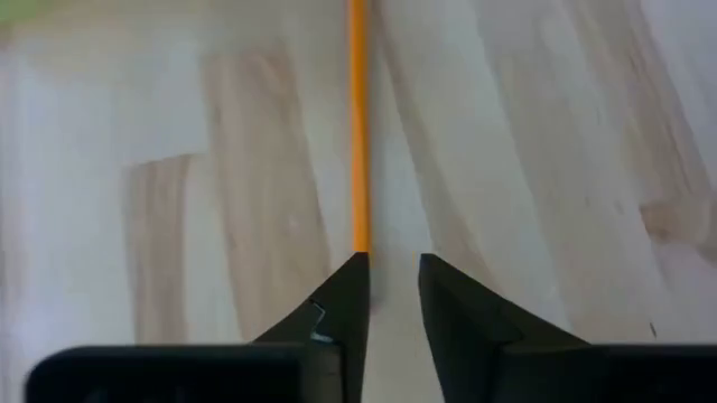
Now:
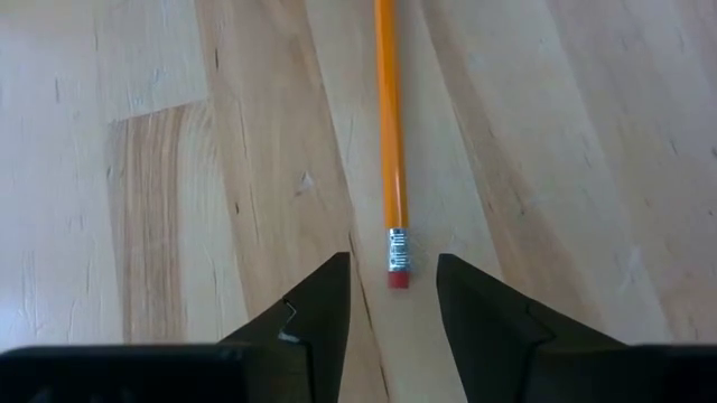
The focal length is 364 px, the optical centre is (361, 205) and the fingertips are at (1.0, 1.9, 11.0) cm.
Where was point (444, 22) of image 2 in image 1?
[407, 90]
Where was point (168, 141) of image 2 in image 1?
[176, 185]
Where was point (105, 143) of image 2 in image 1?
[122, 185]
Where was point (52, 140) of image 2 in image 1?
[76, 180]
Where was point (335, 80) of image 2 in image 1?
[317, 139]
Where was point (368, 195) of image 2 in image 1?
[341, 236]
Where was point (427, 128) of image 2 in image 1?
[391, 181]
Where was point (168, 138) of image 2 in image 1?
[176, 182]
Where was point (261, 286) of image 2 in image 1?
[252, 308]
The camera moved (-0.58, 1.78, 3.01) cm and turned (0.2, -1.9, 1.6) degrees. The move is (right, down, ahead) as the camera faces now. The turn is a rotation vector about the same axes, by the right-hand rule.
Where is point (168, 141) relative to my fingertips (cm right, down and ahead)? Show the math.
In image 1: (176, 185)
Lens distortion: small
With the camera's turn undone = (176, 185) rotated by (-0.2, 1.9, -1.6) degrees = (191, 192)
Shift in y = 192 - 141 = 51 px
Pixels from centre = 192 - 205 = -13 px
Depth = (focal length * move down - pixels from centre * move ahead) / shift = (364 * 1.78 - (-13) * 3.01) / 51 = (647.92 - (-39.13)) / 51 = 687.05 / 51 = 13.5 cm
Right of the camera = (x - centre x) * depth / focal length = (168 - 361) * 13.5 / 364 = -7.2 cm
Down from the camera = (y - centre y) * depth / focal length = (141 - 205) * 13.5 / 364 = -2.4 cm
Offset = (right, down, depth) - fingertips = (-7.2, -2.4, 13.5) - (1.0, 1.9, 11.0) = (-8.2, -4.3, 2.5) cm
Between the fingers? no
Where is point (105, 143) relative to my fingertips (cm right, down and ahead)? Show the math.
In image 1: (122, 185)
Lens distortion: small
With the camera's turn undone = (122, 185) rotated by (-0.2, 1.9, -1.6) degrees = (139, 193)
Shift in y = 193 - 143 = 50 px
Pixels from centre = 193 - 205 = -12 px
Depth = (focal length * move down - pixels from centre * move ahead) / shift = (364 * 1.78 - (-12) * 3.01) / 50 = (647.92 - (-36.12)) / 50 = 684.04 / 50 = 13.7 cm
Right of the camera: about -9.8 cm
Down from the camera: about -2.4 cm
Offset = (right, down, depth) - fingertips = (-9.8, -2.4, 13.7) - (1.0, 1.9, 11.0) = (-10.8, -4.3, 2.7) cm
Between the fingers? no
